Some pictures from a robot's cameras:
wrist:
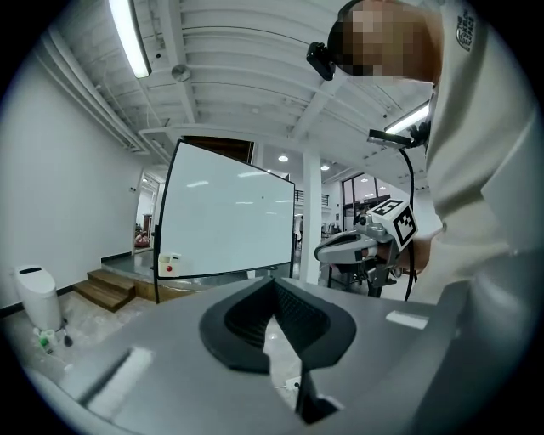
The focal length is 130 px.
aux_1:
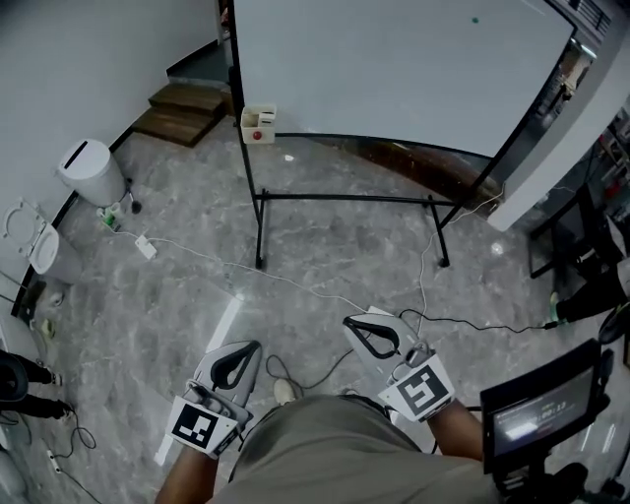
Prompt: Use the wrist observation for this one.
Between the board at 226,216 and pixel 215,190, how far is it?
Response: 0.20m

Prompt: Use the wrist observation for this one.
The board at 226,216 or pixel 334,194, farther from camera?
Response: pixel 334,194

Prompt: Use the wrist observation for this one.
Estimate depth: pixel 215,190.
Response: 0.85m

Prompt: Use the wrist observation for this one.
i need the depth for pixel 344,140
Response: 2.12m

